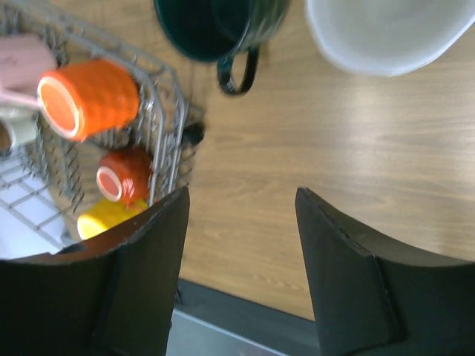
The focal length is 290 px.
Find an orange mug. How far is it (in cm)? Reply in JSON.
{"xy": [87, 98], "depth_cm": 32.3}
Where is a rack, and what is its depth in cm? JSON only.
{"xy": [64, 165], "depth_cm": 51.7}
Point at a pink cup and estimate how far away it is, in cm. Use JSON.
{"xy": [25, 57], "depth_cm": 39.8}
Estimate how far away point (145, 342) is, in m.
0.088
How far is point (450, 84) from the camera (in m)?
0.231
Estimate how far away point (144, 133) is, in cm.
39.5
